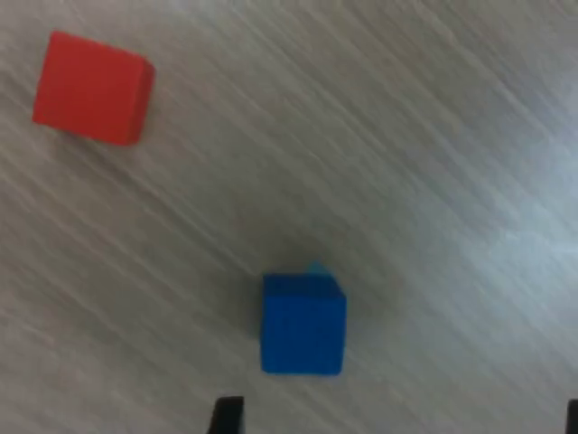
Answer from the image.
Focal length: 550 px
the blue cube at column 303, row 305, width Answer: approximately 2.6 cm
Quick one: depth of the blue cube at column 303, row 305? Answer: approximately 16.9 cm
